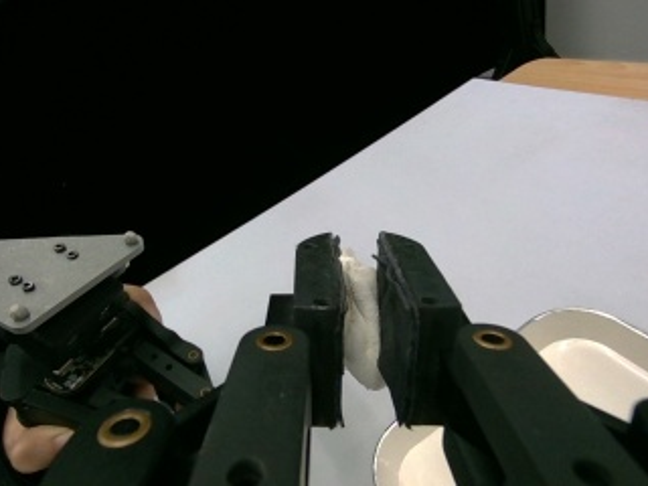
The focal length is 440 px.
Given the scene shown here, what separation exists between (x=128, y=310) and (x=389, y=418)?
15.7 centimetres

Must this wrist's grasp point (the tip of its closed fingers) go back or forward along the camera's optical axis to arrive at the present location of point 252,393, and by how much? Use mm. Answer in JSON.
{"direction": "back", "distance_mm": 56}

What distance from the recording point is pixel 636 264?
0.268 metres

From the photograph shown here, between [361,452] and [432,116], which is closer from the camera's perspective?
[361,452]

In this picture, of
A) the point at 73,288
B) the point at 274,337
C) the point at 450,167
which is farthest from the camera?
the point at 450,167

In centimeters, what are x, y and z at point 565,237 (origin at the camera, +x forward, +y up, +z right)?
(30.7, 0.4, 16.8)

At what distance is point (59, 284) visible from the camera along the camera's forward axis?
16.5 centimetres

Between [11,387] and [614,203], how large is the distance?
373 mm

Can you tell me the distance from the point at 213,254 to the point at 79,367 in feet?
1.000

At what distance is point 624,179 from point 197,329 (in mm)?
366

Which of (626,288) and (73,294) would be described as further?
(626,288)

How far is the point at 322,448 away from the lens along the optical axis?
10.16 inches

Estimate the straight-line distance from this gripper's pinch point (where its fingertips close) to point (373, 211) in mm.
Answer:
322

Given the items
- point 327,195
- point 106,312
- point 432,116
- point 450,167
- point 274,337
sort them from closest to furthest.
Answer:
point 274,337
point 106,312
point 450,167
point 327,195
point 432,116

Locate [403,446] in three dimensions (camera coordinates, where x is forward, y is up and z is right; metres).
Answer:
(0.234, -0.108, 0.042)

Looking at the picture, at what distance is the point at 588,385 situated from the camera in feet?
0.735

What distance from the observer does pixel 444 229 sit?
0.367 metres

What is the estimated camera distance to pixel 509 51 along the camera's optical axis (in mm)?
964

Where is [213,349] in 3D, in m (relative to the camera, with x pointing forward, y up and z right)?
(0.367, -0.089, -0.092)

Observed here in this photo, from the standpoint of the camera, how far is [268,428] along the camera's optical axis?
0.051m

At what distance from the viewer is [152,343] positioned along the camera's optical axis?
0.215 m

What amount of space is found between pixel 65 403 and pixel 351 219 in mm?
298

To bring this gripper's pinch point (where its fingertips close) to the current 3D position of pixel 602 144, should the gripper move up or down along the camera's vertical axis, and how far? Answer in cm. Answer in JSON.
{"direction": "up", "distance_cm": 8.8}

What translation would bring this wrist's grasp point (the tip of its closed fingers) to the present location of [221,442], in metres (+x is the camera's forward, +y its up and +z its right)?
(-0.064, -0.016, -0.018)

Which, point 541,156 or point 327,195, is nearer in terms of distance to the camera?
point 541,156

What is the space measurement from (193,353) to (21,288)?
0.083 metres

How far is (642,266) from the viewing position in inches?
10.46
